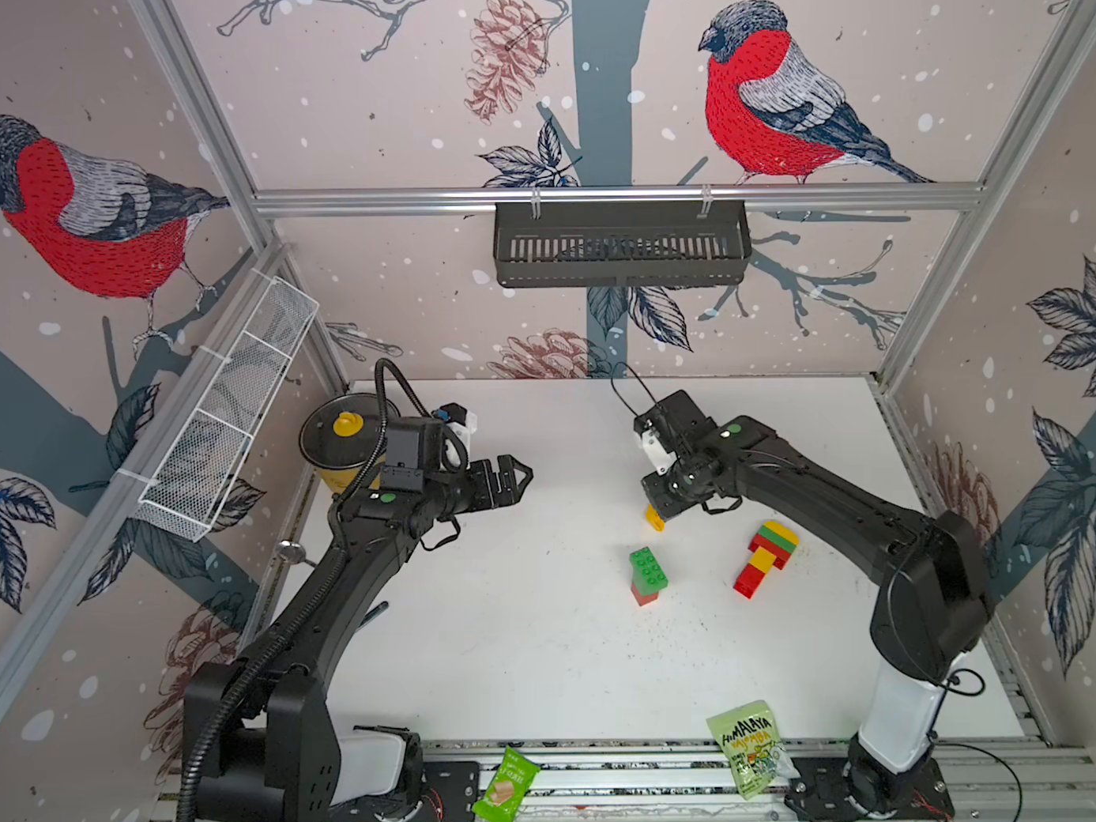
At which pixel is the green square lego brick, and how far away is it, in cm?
(646, 585), 84.7 cm
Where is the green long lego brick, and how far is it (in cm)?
(786, 544), 95.5 cm
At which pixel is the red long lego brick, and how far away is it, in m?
(781, 556), 0.939 m
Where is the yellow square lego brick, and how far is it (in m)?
(762, 558), 0.948 m
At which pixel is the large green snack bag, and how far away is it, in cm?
(748, 736), 78.3 cm
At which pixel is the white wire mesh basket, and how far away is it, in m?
(231, 394), 0.919 m
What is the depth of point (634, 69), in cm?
83.5
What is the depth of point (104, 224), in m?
0.697
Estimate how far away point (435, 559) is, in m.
0.973
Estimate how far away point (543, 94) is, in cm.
85.8
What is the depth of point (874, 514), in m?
0.525
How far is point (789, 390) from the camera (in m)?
1.252
